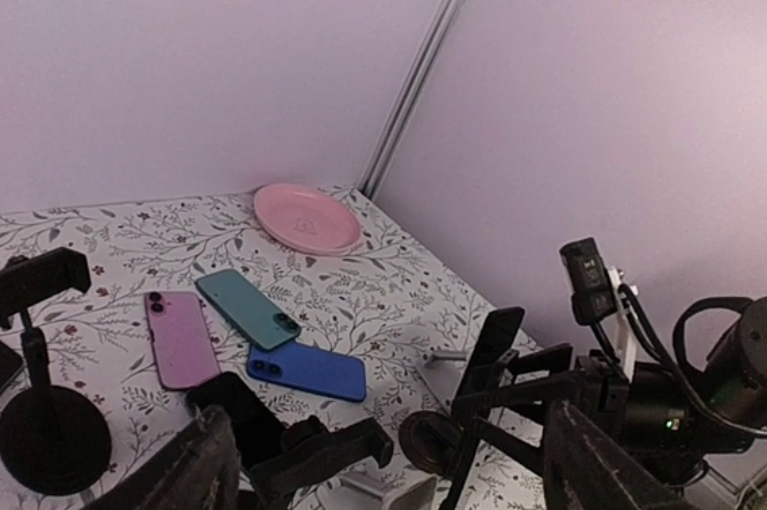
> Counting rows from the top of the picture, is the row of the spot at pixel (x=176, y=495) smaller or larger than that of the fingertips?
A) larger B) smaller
A
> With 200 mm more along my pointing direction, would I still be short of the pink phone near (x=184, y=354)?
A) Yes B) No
A
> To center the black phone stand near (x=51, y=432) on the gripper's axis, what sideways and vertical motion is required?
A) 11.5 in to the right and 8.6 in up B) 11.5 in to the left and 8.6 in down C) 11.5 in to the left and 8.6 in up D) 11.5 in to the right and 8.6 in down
B
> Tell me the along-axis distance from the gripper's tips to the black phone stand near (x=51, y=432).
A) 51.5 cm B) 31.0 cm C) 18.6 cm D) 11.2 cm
D
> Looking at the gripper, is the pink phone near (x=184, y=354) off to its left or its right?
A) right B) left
B
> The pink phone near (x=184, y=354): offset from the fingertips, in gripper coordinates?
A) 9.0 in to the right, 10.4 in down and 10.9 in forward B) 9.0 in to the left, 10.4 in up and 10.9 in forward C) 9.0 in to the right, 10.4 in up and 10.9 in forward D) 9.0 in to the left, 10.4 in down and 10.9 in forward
D
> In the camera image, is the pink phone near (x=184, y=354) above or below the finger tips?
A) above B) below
A
